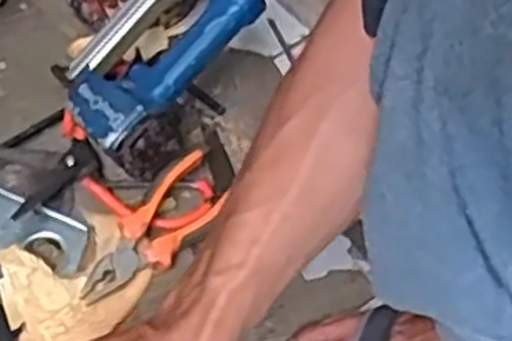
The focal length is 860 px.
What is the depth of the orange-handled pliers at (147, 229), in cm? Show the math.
Edge pixels: (217, 136), (88, 303)
Physical size parallel to the image plane ≈ 16.4 cm
Apparent size = √((217 − 88)² + (303 − 136)²) = 211 px
Depth = focal length × physical size ÷ apparent size = 860 × 16.4 ÷ 211 = 66.8 cm
